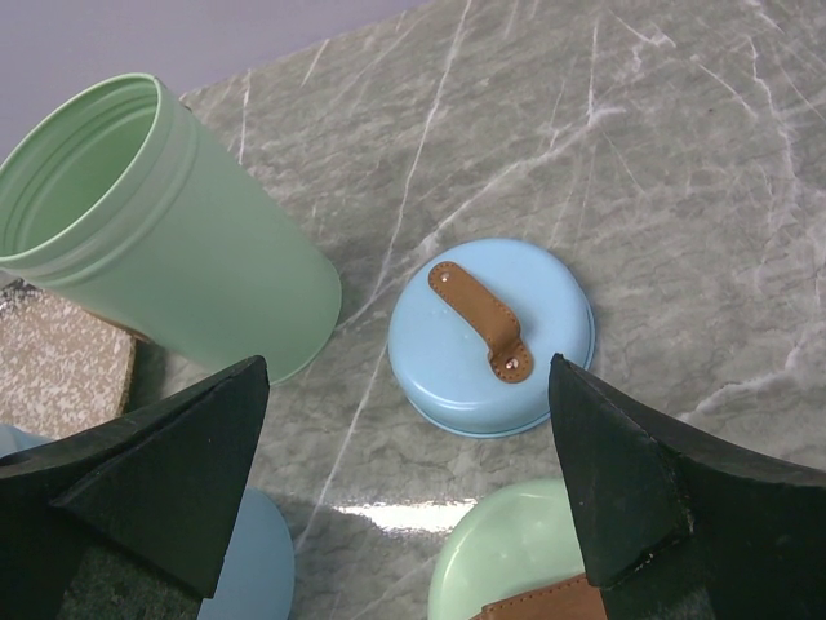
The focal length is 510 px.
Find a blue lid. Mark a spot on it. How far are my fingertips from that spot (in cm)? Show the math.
Where the fingertips would meet: pixel (404, 370), depth ~ 14.9 cm
Blue lid: pixel (555, 336), depth ~ 24.1 cm
Forward = object depth - fingertip depth = 24.1 - 14.9 = 9.2 cm
Right of the fingertips ~ 6.8 cm
Down from the fingertips ~ -0.5 cm
Total distance = sqrt(forward**2 + right**2 + down**2) = sqrt(9.2**2 + 6.8**2 + (-0.5)**2) = 11.5 cm
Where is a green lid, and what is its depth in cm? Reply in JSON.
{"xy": [497, 549], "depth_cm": 20.8}
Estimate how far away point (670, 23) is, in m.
0.340
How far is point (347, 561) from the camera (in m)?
0.253
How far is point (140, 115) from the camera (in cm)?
25.9
